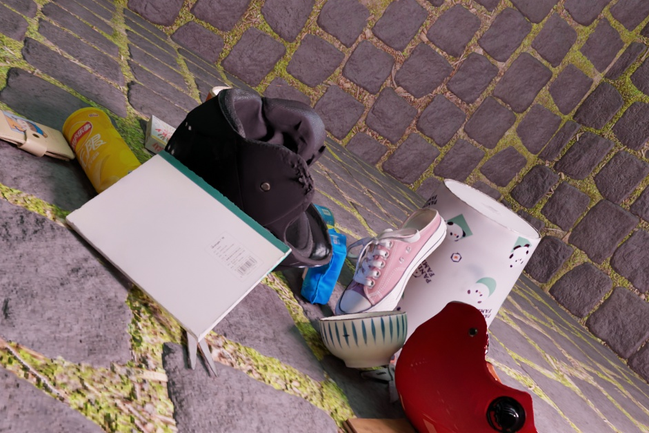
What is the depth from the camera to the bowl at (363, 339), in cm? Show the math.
Opposite edges: (321, 338), (407, 328)
Real size parallel to the image plane ≈ 11.4 cm
Size in pixels = √((407 − 321)² + (338 − 328)²) = 87 px
Focal length ≈ 630 px
Distance from the camera = focal length × real size / size in pixels = 630 × 11.4 / 87 = 82.6 cm
